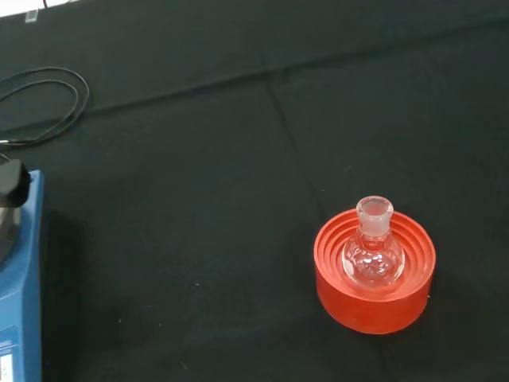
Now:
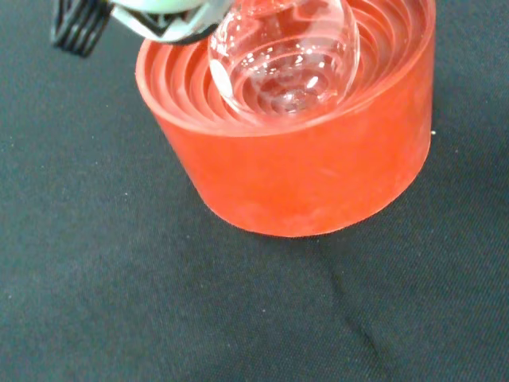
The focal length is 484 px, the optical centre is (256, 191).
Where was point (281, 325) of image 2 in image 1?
[359, 369]
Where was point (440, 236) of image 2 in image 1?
[425, 344]
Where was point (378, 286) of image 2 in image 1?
[399, 360]
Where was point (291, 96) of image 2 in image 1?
[374, 277]
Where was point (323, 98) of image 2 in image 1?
[385, 278]
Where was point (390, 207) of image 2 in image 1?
[407, 327]
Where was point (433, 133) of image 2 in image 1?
[429, 295]
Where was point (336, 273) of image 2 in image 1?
[382, 352]
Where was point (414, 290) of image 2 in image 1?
[413, 364]
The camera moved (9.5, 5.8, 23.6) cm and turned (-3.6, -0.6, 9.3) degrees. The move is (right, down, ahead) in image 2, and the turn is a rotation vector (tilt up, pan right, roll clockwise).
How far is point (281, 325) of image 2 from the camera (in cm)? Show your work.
Match in image 1: (359, 369)
Lens distortion: small
With the camera's turn undone = (359, 369) rotated by (3.6, 0.6, -9.3) degrees = (387, 317)
Shift in x = 387 - 281 = 106 px
Pixels from centre = 387 - 256 = 131 px
Depth = (focal length * move right - pixels from centre * move ahead) / shift = (484 * 9.5 - 131 * 23.6) / 106 = (4598 - 3091.6) / 106 = 1506.4 / 106 = 14.2 cm
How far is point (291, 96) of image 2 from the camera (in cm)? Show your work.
Match in image 1: (374, 277)
Lens distortion: small
With the camera's turn undone = (374, 277) rotated by (3.6, 0.6, -9.3) degrees = (388, 226)
Shift in y = 226 - 96 = 130 px
Pixels from centre = 226 - 191 = 35 px
Depth = (focal length * move down - pixels from centre * move ahead) / shift = (484 * 5.8 - 35 * 23.6) / 130 = (2807.2 - 826) / 130 = 1981.2 / 130 = 15.2 cm
